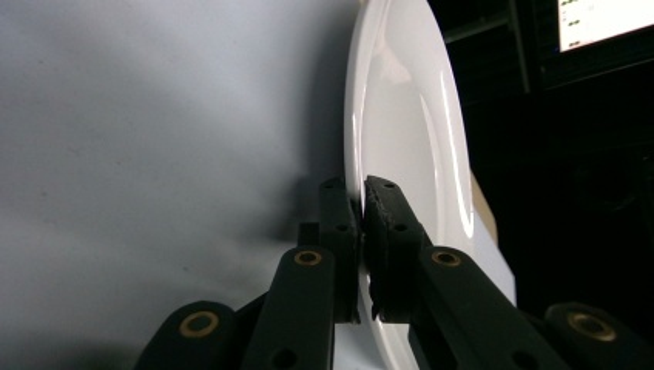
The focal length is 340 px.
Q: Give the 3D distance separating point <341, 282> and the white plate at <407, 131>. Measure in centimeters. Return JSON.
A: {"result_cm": 16.1}
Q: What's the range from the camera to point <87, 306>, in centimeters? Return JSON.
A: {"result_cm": 6.6}
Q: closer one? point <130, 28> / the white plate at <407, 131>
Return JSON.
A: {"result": "point <130, 28>"}
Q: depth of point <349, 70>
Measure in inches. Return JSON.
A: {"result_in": 5.0}
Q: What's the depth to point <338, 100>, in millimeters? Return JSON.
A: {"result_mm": 155}
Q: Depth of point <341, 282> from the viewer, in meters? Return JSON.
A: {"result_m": 0.081}
